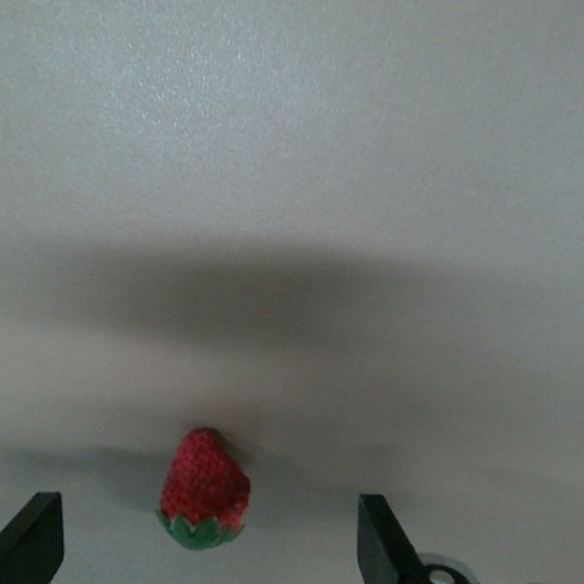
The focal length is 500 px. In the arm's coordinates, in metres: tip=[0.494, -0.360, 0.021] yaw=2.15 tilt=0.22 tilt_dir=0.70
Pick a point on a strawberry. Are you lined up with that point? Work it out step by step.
Strawberry: pixel (206, 491)
Going straight down, the gripper lands at: (211, 503)
Error right in the image ≈ -0.003 m
Error up in the image ≈ 0.003 m
Image right, in the arm's axes = (cos(yaw), sin(yaw)) = (cos(2.15), sin(2.15)) = (-0.547, 0.837)
Image up, in the arm's axes = (-sin(yaw), cos(yaw)) = (-0.837, -0.547)
Move = error right × image right + error up × image up = -0.003 × (-0.547, 0.837) + 0.003 × (-0.837, -0.547) = (-0.001, -0.004) m
Target = tip + move = (0.494, -0.360) + (-0.001, -0.004) = (0.493, -0.364) m
Length of the move = √((-0.001)² + (-0.004)²) = 0.004 m
Lined up (within 0.02 m)? 0.004 < 0.02, so yes
